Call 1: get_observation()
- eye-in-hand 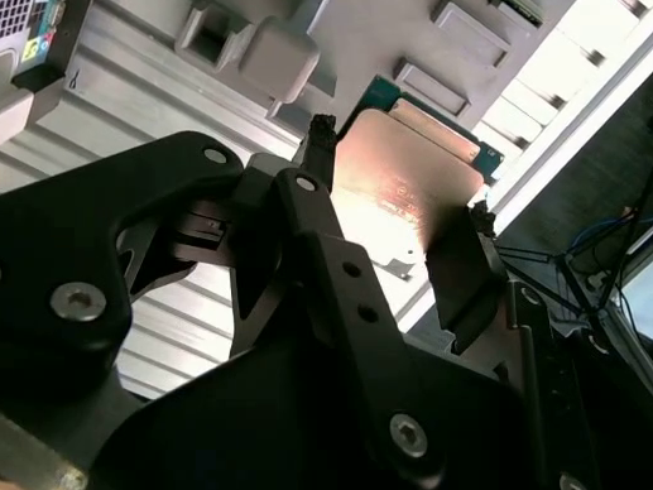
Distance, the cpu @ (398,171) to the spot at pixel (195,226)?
6.3 cm

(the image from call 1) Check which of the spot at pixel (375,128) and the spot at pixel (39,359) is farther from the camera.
the spot at pixel (375,128)

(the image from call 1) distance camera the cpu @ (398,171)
14.2 cm

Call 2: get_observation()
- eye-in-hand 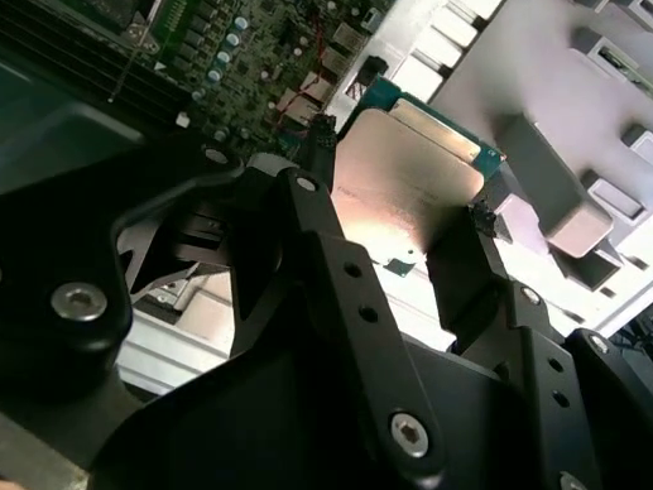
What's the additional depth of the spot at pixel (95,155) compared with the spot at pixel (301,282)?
24.2 cm

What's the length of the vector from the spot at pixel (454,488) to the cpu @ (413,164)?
9.5 cm

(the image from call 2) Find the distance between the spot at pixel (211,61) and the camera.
34.3 cm

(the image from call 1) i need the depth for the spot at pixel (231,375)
6.9 cm

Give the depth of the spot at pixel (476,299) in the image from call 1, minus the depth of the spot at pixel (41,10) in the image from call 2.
-20.2 cm

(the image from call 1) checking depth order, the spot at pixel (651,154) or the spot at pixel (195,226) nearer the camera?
the spot at pixel (195,226)

